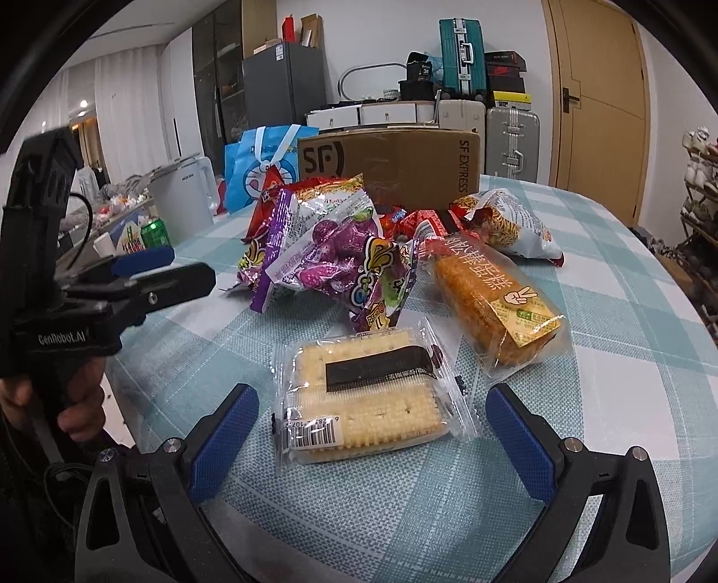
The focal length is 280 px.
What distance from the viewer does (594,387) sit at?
0.110 meters

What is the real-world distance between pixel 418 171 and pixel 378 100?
6.299ft

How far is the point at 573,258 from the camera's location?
22.4cm

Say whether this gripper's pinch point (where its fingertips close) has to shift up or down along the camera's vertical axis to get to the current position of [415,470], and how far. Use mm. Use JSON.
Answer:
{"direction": "down", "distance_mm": 26}

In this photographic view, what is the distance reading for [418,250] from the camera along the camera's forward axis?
0.173 metres

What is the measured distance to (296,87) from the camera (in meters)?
1.596

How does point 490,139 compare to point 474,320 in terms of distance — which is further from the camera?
point 490,139

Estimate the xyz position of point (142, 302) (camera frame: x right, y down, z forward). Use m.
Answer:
(-0.100, -0.004, 0.089)

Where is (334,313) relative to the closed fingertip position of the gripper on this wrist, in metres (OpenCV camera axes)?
(-0.025, -0.034, 0.045)

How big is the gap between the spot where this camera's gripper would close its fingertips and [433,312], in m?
0.065

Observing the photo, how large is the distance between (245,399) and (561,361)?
16.1 cm

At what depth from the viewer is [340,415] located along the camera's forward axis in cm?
9.3

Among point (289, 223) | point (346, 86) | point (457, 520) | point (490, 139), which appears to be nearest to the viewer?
point (457, 520)

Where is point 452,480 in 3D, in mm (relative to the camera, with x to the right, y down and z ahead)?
(31, 66, 89)

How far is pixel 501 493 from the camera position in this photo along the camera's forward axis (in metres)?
0.080

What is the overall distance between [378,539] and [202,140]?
11.177ft

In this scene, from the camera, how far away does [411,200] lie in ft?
0.857

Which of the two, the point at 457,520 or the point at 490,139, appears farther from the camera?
the point at 490,139

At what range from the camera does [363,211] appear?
0.540 feet

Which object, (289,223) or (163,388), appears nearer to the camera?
(163,388)

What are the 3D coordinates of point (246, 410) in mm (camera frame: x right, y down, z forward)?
(-50, 39, 96)

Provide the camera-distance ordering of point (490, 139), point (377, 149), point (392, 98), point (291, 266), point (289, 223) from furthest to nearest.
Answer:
1. point (392, 98)
2. point (490, 139)
3. point (377, 149)
4. point (289, 223)
5. point (291, 266)

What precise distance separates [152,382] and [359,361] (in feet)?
0.453

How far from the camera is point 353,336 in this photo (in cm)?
12.8

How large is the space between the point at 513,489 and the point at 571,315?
0.437 ft

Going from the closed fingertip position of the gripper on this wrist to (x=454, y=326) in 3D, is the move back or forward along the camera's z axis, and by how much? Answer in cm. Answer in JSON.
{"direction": "forward", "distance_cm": 2.8}

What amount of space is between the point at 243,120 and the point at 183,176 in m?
2.203
